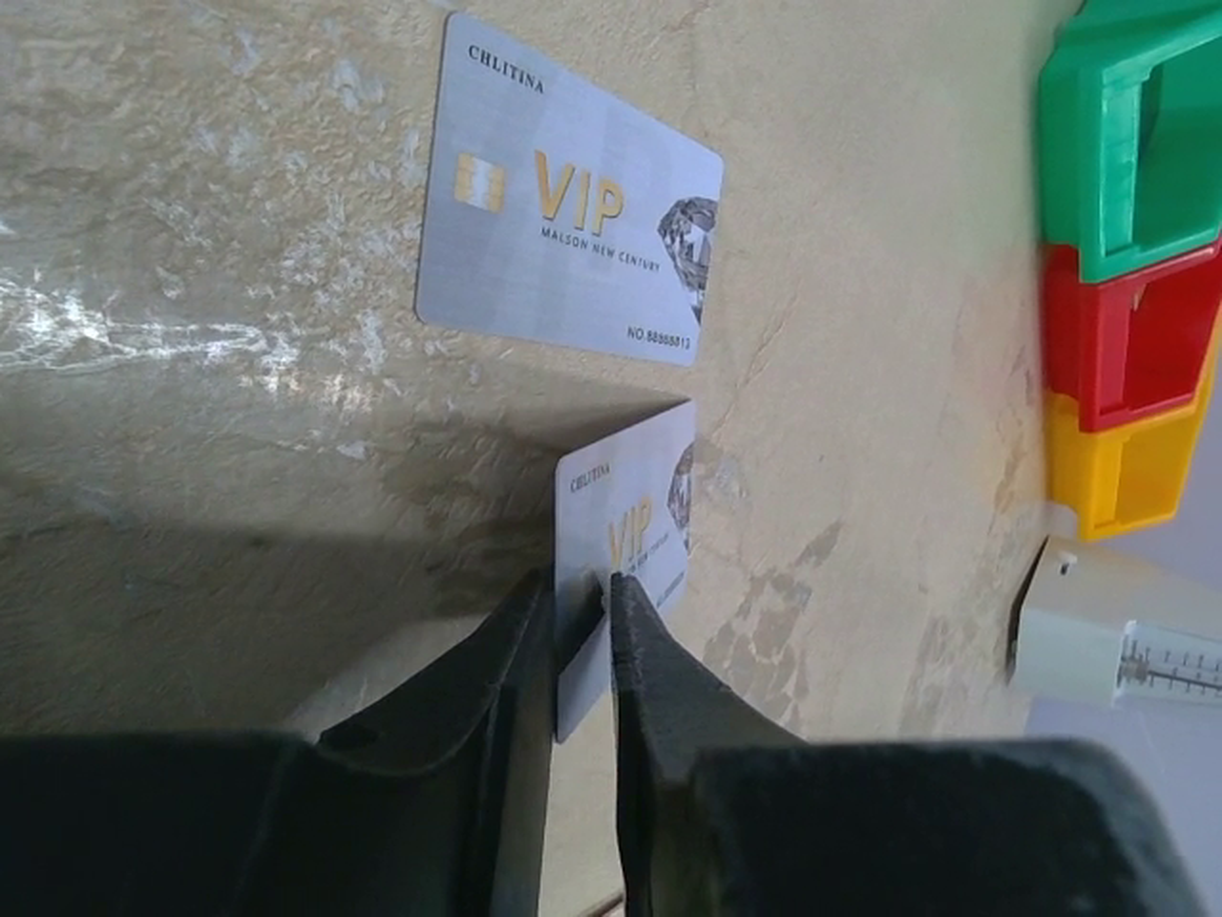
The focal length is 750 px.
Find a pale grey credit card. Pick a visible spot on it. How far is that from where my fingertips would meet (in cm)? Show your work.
Where the fingertips would meet: pixel (582, 587), depth ≈ 14.8 cm
Pale grey credit card: pixel (569, 214), depth ≈ 15.5 cm
Ahead = object depth - fingertip depth = 15.5 - 14.8 = 0.7 cm
Right of the fingertips ≈ -0.3 cm
Down from the fingertips ≈ -7.6 cm
Total distance = sqrt(ahead^2 + right^2 + down^2) = sqrt(0.7^2 + (-0.3)^2 + (-7.6)^2) = 7.6 cm
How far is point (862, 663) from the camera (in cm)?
33.2
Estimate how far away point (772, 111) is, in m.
0.203
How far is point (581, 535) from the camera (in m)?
0.152
